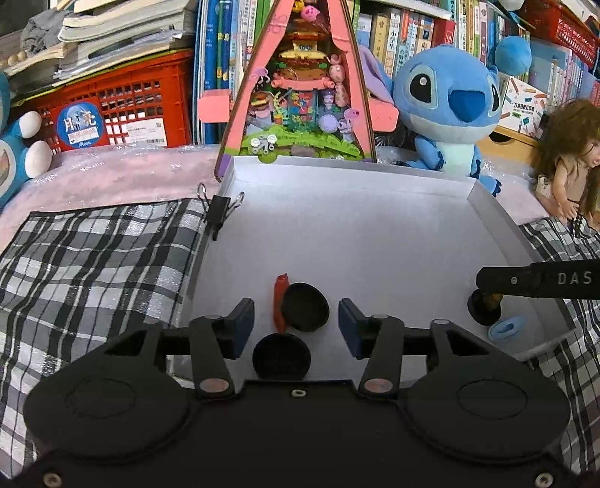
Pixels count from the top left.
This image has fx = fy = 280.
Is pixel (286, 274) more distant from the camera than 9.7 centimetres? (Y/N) Y.
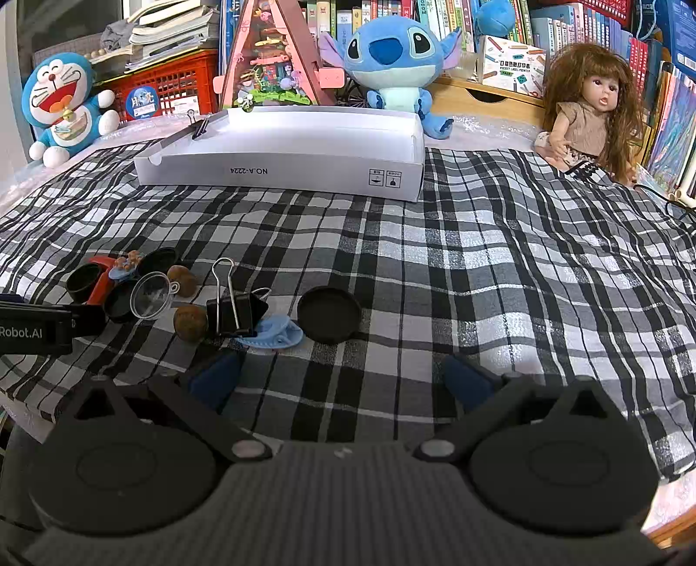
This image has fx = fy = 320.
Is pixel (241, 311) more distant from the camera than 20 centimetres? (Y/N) N.
